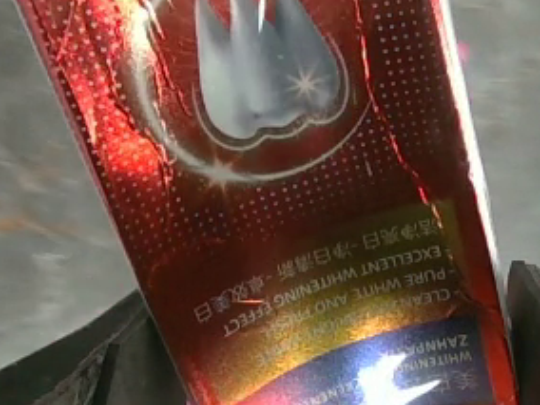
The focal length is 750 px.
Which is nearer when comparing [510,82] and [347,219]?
[347,219]

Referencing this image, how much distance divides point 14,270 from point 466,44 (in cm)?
26.0

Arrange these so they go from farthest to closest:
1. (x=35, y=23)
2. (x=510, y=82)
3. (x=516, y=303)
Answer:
1. (x=510, y=82)
2. (x=516, y=303)
3. (x=35, y=23)

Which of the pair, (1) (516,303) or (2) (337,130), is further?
(1) (516,303)

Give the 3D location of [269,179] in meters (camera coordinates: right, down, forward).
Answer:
(0.000, -0.003, 0.109)

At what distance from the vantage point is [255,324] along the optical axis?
0.390ft

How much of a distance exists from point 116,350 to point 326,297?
3.4cm

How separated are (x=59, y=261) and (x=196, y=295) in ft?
0.505

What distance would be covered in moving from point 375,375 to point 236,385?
0.024 metres

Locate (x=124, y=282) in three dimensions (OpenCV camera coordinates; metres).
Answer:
(-0.051, 0.029, 0.276)

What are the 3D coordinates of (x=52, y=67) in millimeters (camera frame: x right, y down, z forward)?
(-28, -17, 99)

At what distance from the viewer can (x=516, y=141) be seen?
443 millimetres

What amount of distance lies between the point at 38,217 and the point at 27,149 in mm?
23

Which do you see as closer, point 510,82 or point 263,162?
point 263,162

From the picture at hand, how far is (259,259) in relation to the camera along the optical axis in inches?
4.50

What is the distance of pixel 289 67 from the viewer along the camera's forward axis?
0.103 m

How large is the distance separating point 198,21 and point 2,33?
15.5 cm

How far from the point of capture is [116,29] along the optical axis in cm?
9.8

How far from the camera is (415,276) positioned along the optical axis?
0.119m

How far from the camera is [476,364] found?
12.8 cm

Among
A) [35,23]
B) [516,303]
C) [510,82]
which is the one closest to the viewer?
[35,23]

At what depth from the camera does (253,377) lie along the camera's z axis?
12.3 centimetres

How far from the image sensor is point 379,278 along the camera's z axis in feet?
0.389
